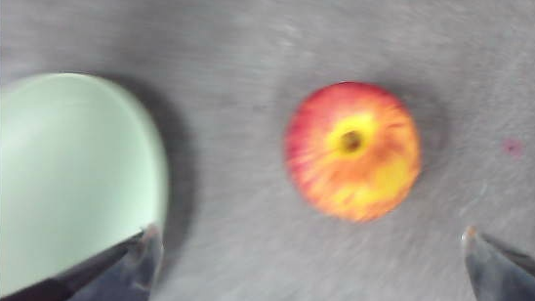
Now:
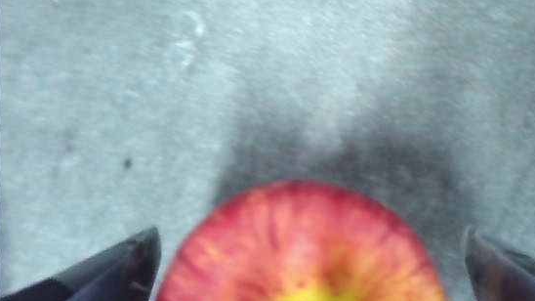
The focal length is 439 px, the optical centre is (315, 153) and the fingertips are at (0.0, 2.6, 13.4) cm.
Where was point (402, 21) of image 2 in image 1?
[405, 18]
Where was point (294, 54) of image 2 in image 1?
[347, 42]
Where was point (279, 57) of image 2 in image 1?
[339, 44]
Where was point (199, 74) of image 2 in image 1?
[296, 58]
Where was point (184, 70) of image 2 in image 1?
[288, 57]
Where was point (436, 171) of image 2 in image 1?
[427, 95]
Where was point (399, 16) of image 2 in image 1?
[403, 15]
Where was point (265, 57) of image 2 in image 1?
[331, 45]
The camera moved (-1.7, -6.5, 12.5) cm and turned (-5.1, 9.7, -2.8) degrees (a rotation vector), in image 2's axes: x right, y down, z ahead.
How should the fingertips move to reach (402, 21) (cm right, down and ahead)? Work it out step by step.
Match in image 1: (405, 18)
Lens distortion: small
Corrected for the turn = (405, 18) rotated by (5.1, -9.7, 2.8) degrees = (339, -20)
Shift in x = 339 - 402 = -63 px
Pixels from centre = 339 - 315 = 24 px
Depth = (focal length · move right - pixels from centre · move ahead) / shift = (439 · (-1.7) - 24 · 12.5) / (-63) = (-746.3 - 300) / (-63) = -1046.3 / (-63) = 16.6 cm
Right of the camera = (x - centre x) · depth / focal length = (402 - 315) · 16.6 / 439 = 3.3 cm
Down from the camera = (y - centre y) · depth / focal length = (21 - 153) · 16.6 / 439 = -5.0 cm
Offset = (right, down, depth) - fingertips = (3.3, -5.0, 16.6) - (0.0, 2.6, 13.4) = (3.3, -7.6, 3.2) cm
Would the fingertips close on that exact spot? no
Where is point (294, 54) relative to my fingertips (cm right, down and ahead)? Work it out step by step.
Match in image 1: (347, 42)
Lens distortion: small
Corrected for the turn = (347, 42) rotated by (5.1, -9.7, 2.8) degrees = (279, -1)
Shift in y = -1 - 54 = -55 px
Pixels from centre = -1 - 153 = -154 px
Depth = (focal length · move down - pixels from centre · move ahead) / shift = (439 · (-6.5) - (-154) · 12.5) / (-55) = (-2853.5 - (-1925)) / (-55) = -928.5 / (-55) = 16.9 cm
Right of the camera = (x - centre x) · depth / focal length = (294 - 315) · 16.9 / 439 = -0.8 cm
Down from the camera = (y - centre y) · depth / focal length = (54 - 153) · 16.9 / 439 = -3.8 cm
Offset = (right, down, depth) - fingertips = (-0.8, -3.8, 16.9) - (0.0, 2.6, 13.4) = (-0.8, -6.4, 3.5) cm
Would the fingertips close on that exact spot? no
